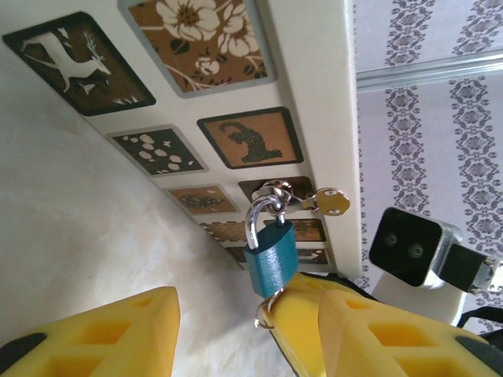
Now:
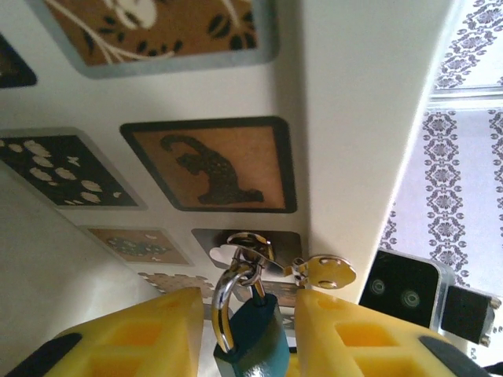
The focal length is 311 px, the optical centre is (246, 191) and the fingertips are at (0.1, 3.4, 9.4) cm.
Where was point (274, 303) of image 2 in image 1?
[291, 226]
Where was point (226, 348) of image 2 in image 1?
[253, 246]
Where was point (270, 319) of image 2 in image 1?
[286, 233]
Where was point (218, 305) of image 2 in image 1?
[249, 219]
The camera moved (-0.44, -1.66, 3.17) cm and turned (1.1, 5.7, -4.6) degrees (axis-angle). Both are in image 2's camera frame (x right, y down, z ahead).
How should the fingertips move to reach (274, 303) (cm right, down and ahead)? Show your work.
Match in image 1: (291, 226)
Lens distortion: small
Without the rotation = (291, 226) rotated by (-1.1, -5.7, 4.6) degrees = (257, 234)
Disparity in y = 234 - 303 = -69 px
Pixels from centre = 234 - 191 = 43 px
Depth = (focal length × move down - pixels from centre × move ahead) / disparity = (311 × (-1.66) - 43 × 3.17) / (-69) = (-516.26 - 136.31) / (-69) = -652.57 / (-69) = 9.5 cm
Right of the camera = (x - centre x) × depth / focal length = (274 - 246) × 9.5 / 311 = 0.9 cm
Down from the camera = (y - centre y) × depth / focal length = (303 - 191) × 9.5 / 311 = 3.4 cm
Offset = (right, down, depth) - fingertips = (0.9, 3.4, 9.5) - (0.1, 3.4, 9.4) = (0.8, 0.0, 0.1) cm
If I closed now, would that point be between the fingertips? yes
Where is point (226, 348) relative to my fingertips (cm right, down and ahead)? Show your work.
Match in image 1: (253, 246)
Lens distortion: small
Without the rotation = (253, 246) rotated by (-1.1, -5.7, 4.6) degrees = (217, 252)
Disparity in y = 252 - 348 = -96 px
Pixels from centre = 252 - 191 = 61 px
Depth = (focal length × move down - pixels from centre × move ahead) / disparity = (311 × (-1.66) - 61 × 3.17) / (-96) = (-516.26 - 193.37) / (-96) = -709.63 / (-96) = 7.4 cm
Right of the camera = (x - centre x) × depth / focal length = (226 - 246) × 7.4 / 311 = -0.5 cm
Down from the camera = (y - centre y) × depth / focal length = (348 - 191) × 7.4 / 311 = 3.7 cm
Offset = (right, down, depth) - fingertips = (-0.5, 3.7, 7.4) - (0.1, 3.4, 9.4) = (-0.6, 0.3, -2.0) cm
If I closed now, would that point be between the fingertips? yes
